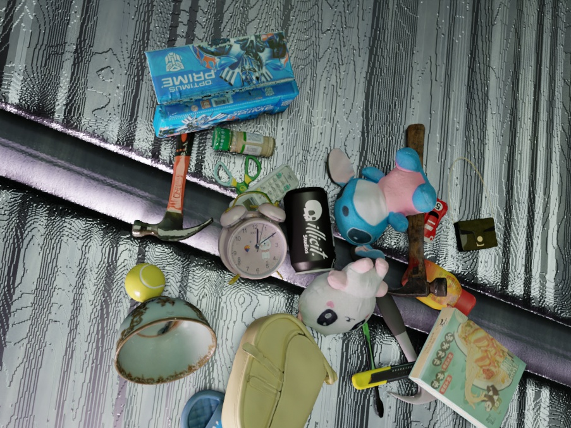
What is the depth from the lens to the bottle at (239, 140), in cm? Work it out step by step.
Edges: (212, 138), (274, 146)
Physical size parallel to the image plane ≈ 11.2 cm
Size in pixels = √((274 - 212)² + (146 - 138)²) = 63 px
Focal length ≈ 580 px
Distance = focal length · physical size / size in pixels = 580 · 11.2 / 63 = 103.1 cm
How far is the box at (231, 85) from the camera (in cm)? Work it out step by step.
Edges: (155, 95), (293, 70)
Physical size parallel to the image plane ≈ 23.7 cm
Size in pixels = √((293 - 155)² + (95 - 70)²) = 140 px
Distance = focal length · physical size / size in pixels = 580 · 23.7 / 140 = 98.2 cm
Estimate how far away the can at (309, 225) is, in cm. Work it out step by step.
Edges: (303, 187), (315, 272)
Physical size parallel to the image plane ≈ 15.1 cm
Size in pixels = √((315 - 303)² + (272 - 187)²) = 86 px
Distance = focal length · physical size / size in pixels = 580 · 15.1 / 86 = 101.8 cm
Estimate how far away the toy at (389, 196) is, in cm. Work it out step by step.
Edges: (413, 148), (357, 255)
Physical size parallel to the image plane ≈ 21.0 cm
Size in pixels = √((413 - 357)² + (255 - 148)²) = 121 px
Distance = focal length · physical size / size in pixels = 580 · 21.0 / 121 = 100.7 cm
